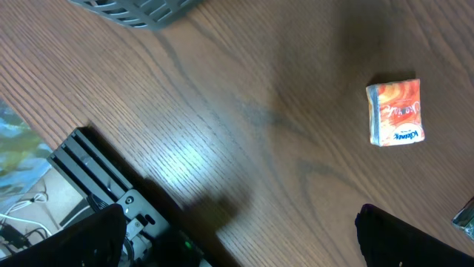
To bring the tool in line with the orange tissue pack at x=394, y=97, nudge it right.
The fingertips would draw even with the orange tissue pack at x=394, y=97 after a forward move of 19.1 cm.
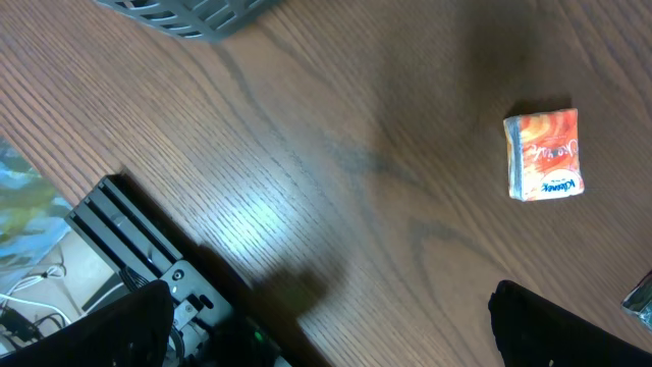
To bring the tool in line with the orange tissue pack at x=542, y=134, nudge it right.
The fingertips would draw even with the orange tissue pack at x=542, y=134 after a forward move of 19.1 cm.
